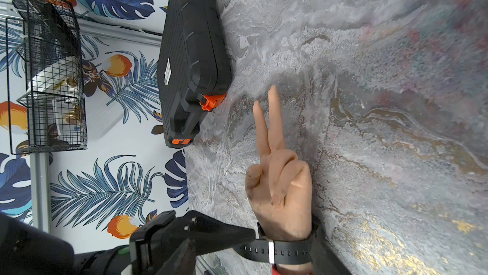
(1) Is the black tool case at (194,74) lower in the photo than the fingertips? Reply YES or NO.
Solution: NO.
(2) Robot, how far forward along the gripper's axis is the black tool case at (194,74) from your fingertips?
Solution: 295 millimetres.
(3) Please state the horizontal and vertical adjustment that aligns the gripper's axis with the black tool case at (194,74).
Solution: Left by 109 millimetres / up by 35 millimetres.
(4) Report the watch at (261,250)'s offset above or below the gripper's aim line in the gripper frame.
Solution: Down by 96 millimetres.
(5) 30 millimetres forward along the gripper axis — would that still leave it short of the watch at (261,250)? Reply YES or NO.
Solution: YES.
